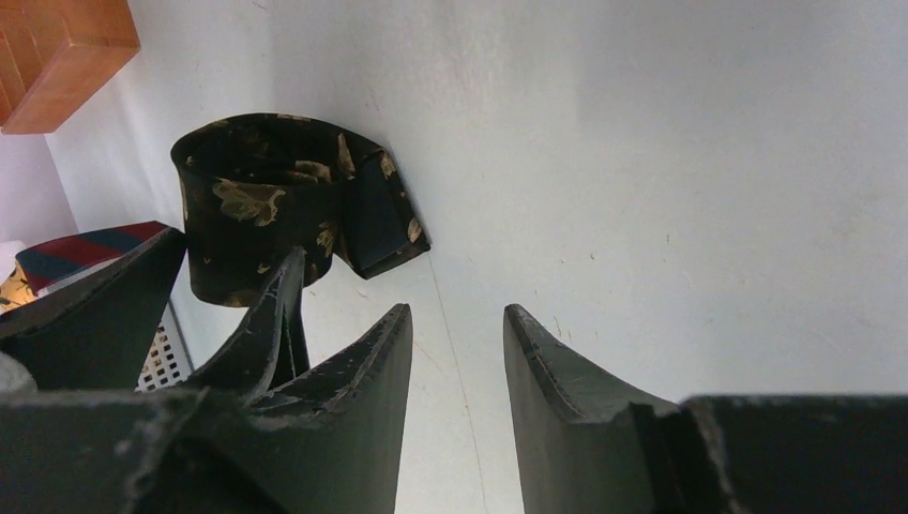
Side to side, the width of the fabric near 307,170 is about 10.3 centimetres.
